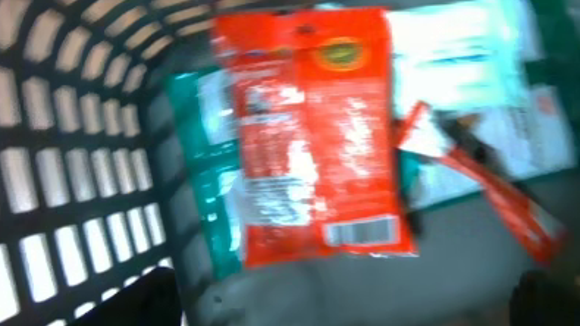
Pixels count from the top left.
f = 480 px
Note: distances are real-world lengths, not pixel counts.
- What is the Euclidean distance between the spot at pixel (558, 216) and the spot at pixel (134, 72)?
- About 0.307 meters apart.
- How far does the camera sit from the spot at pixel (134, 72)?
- I'd estimate 0.313 meters.
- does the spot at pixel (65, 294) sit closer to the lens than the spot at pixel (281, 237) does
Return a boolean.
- true
